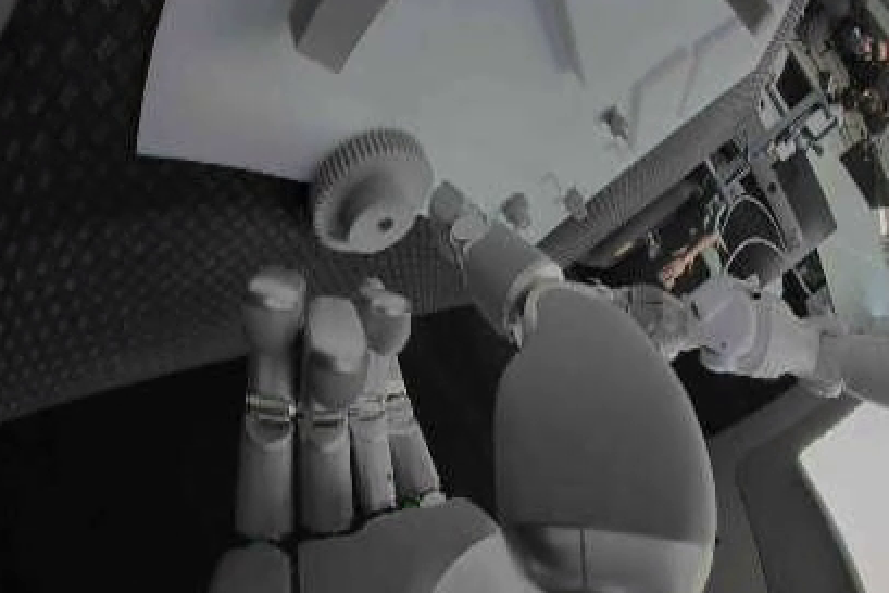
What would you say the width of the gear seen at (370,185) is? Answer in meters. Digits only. 0.059
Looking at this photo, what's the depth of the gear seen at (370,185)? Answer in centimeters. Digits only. 11.5
